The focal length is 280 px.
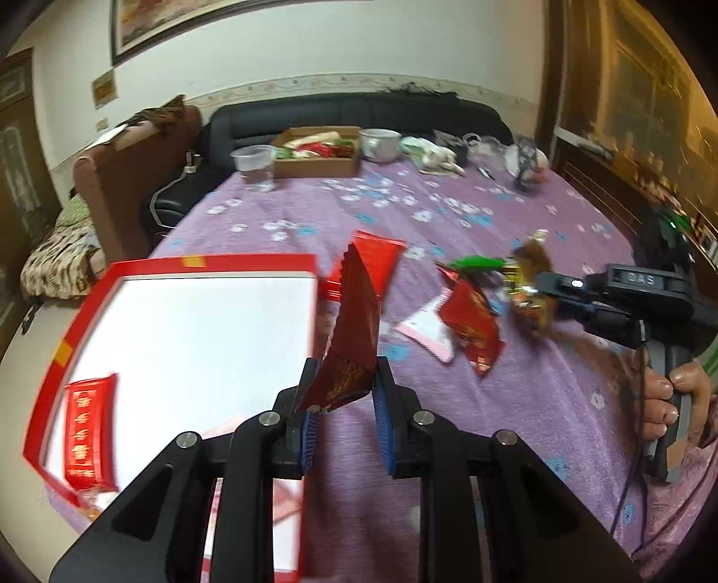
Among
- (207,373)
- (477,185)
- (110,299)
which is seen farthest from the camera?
(477,185)

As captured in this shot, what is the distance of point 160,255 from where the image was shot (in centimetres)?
31.5

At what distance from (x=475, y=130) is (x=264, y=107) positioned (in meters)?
1.239

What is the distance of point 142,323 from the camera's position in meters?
0.226

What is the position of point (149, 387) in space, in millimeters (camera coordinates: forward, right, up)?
(178, -162, -78)

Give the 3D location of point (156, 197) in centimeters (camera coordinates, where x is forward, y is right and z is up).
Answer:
(104.9, -90.3, 46.3)

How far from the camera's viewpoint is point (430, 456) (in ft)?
0.199

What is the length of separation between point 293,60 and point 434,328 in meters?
1.831

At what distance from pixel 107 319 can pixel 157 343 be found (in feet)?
0.312

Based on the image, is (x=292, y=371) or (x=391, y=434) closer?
(x=391, y=434)

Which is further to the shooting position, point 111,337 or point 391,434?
point 111,337

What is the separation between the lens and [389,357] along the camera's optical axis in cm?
21.8

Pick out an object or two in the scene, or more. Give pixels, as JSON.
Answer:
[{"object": "dark red packet", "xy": [352, 331]}]

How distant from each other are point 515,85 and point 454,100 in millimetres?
577

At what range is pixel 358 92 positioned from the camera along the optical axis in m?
1.389

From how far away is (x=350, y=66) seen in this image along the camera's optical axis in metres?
1.273

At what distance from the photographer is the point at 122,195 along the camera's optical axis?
2.992 ft

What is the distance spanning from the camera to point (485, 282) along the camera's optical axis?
0.279m
